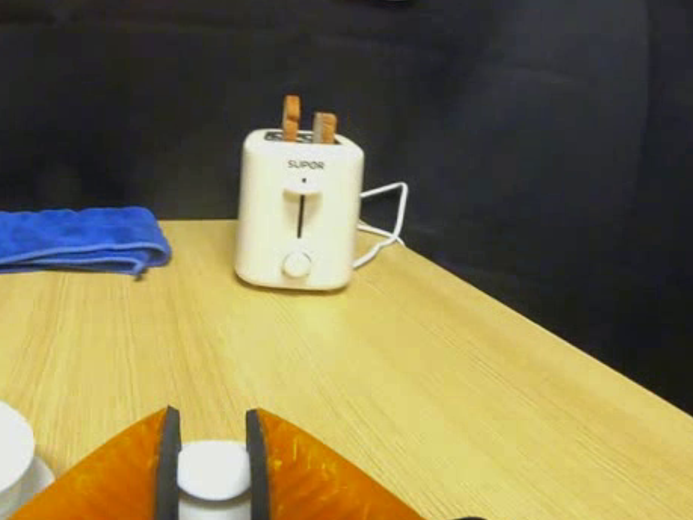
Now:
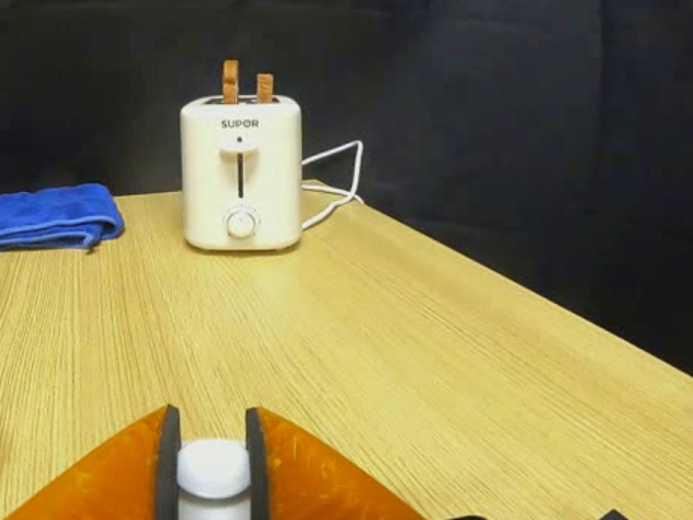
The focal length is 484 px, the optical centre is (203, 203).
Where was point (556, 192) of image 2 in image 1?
[588, 242]
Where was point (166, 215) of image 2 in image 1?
[213, 245]
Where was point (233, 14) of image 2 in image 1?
[294, 46]
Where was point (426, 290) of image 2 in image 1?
[472, 340]
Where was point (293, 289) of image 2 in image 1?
[344, 331]
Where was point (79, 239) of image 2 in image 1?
[128, 265]
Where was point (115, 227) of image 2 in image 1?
[163, 255]
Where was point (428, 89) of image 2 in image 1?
[474, 134]
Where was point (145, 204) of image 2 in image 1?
[189, 232]
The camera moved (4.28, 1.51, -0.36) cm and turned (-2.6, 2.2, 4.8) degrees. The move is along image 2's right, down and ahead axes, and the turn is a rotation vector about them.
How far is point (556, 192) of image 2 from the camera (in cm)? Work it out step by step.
In image 1: (588, 242)
Lens distortion: too large to triangulate
Estimated depth: about 76.5 cm
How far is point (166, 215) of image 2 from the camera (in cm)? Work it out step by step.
In image 1: (213, 245)
Lens distortion: small
With the camera's turn undone = (213, 245) rotated by (2.6, -2.2, -4.8) degrees = (197, 223)
Parallax in x = 197 - 166 = 31 px
Pixels from centre = 197 - 203 = -6 px
Depth = (focal length * move right - pixels from centre * move ahead) / parallax = (484 * 4.28 - (-6) * (-0.36)) / 31 = (2071.52 - 2.16) / 31 = 2069.36 / 31 = 66.8 cm
